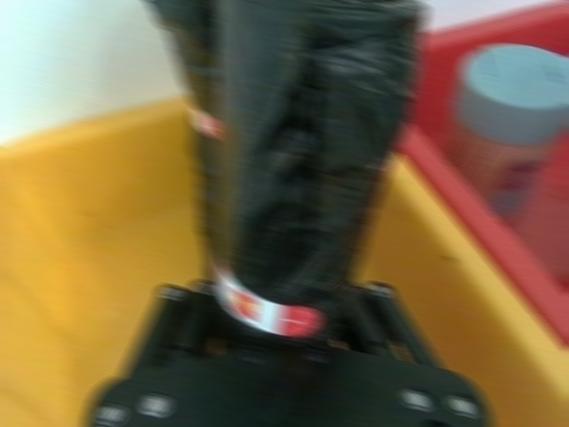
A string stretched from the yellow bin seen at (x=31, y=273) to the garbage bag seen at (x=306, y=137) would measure 6.7 inches.
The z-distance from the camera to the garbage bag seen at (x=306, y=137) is 3.4 inches.
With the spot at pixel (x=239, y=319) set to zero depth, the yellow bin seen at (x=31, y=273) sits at 3.1 inches.
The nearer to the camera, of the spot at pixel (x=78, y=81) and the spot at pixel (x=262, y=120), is the spot at pixel (x=262, y=120).
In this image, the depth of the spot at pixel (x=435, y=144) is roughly 11.4 inches.
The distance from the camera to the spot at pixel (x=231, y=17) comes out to 3.3 inches.
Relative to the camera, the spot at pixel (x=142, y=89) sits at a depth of 8.8 inches.
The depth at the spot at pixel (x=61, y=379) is 7.8 inches.
